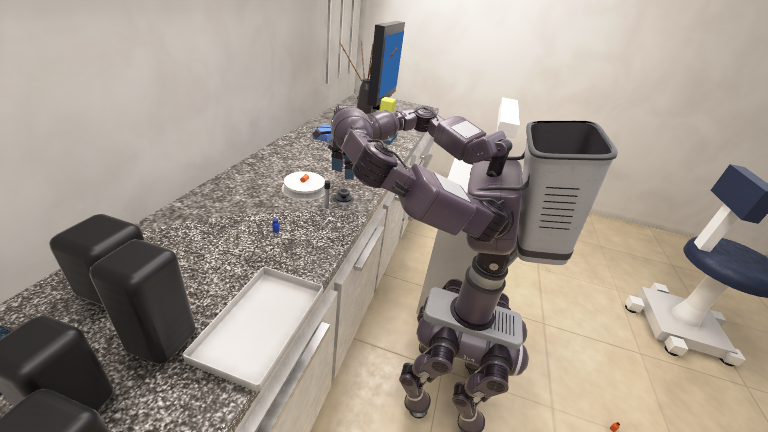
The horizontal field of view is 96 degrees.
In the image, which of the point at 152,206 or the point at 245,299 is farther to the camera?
the point at 152,206

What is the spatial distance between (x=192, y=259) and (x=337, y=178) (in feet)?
2.65

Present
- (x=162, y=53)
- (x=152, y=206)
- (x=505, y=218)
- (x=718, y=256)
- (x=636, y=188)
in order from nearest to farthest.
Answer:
(x=505, y=218) → (x=162, y=53) → (x=152, y=206) → (x=718, y=256) → (x=636, y=188)

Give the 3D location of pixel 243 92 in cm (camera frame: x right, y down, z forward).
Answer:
(-83.9, -73.7, 208.8)

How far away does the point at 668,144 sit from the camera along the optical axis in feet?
10.55

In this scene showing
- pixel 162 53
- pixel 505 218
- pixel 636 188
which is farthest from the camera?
pixel 636 188

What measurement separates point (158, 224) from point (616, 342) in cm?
269.0

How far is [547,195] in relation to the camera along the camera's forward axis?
3.382 feet

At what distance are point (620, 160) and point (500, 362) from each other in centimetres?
292.9

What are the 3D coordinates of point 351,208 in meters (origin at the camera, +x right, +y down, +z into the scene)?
(-0.147, -0.034, 1.582)

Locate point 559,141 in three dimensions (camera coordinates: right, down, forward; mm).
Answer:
(620, -263, 1235)

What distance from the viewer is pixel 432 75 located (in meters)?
3.52

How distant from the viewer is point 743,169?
2.00 metres

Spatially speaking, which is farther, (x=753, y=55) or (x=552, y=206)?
(x=753, y=55)

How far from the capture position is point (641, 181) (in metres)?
3.44

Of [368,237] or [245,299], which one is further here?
[368,237]

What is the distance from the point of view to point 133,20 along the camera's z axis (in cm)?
135.8

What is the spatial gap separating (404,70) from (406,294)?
2.34 m

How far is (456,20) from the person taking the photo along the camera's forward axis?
10.556 ft

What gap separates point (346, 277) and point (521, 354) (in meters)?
0.80

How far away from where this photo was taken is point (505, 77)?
3334mm

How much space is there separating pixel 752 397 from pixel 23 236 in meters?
3.67

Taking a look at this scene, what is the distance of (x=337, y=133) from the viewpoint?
101.9cm
